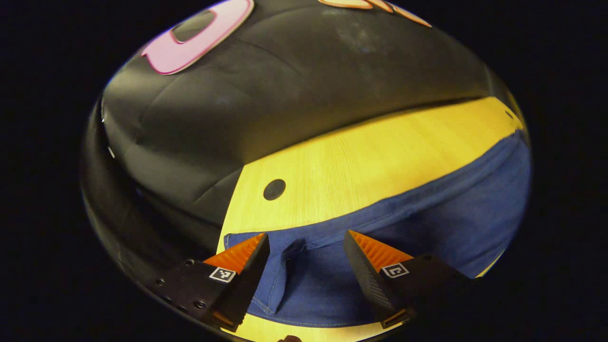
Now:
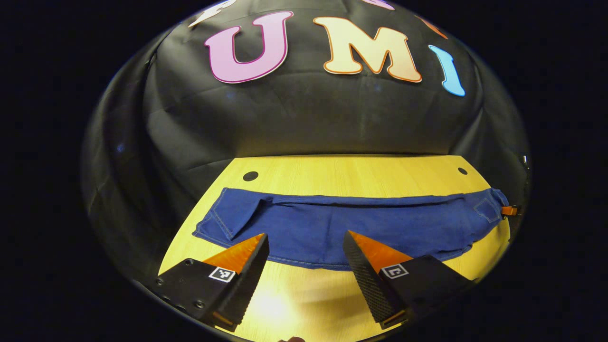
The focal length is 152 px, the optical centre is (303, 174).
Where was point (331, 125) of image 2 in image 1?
[323, 76]
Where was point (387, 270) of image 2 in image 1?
on the gripper
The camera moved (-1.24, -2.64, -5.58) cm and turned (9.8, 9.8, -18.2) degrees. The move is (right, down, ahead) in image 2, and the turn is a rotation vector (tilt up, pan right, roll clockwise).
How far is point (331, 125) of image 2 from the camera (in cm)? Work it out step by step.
Same point in image 1: (323, 76)
Lens distortion: too large to triangulate
Depth ≈ 33.1 cm
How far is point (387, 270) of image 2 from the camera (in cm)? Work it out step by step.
Same point in image 1: it moves with the camera, so can't triangulate
Depth ≈ 6.2 cm
